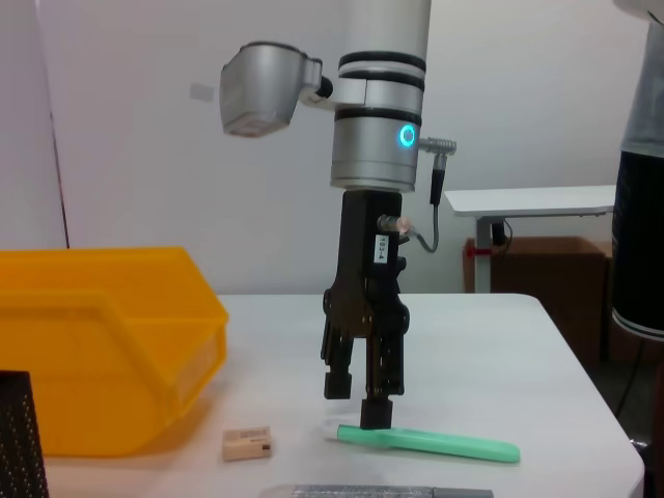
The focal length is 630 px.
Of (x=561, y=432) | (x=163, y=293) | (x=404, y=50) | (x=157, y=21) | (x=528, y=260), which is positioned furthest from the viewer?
(x=528, y=260)

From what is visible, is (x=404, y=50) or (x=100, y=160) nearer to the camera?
(x=404, y=50)

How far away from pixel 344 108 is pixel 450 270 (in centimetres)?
247.8

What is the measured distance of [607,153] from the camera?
2626 millimetres

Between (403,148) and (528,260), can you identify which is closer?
(403,148)

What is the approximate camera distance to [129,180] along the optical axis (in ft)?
2.75

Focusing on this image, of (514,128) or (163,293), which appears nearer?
(163,293)

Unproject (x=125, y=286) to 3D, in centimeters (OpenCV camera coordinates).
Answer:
(-16.6, 2.9, 52.6)

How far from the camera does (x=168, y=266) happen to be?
0.52 meters

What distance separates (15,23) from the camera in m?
0.76

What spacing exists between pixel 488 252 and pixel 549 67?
900mm

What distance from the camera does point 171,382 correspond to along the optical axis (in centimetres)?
40.3

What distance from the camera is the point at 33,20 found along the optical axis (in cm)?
79.7

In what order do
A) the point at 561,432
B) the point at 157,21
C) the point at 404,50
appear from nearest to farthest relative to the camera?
the point at 404,50
the point at 561,432
the point at 157,21

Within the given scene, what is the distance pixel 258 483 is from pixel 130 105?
0.58 metres

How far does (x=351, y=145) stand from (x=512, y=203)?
181.0cm

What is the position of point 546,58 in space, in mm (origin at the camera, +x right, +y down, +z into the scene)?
(894, -783, 2580)

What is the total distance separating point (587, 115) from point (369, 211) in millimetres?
2490

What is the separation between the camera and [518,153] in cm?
266.3

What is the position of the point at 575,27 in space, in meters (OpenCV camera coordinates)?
(0.997, -0.896, 2.545)

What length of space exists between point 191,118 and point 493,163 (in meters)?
2.08

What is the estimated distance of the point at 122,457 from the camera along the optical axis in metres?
0.43

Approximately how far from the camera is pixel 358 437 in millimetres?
430
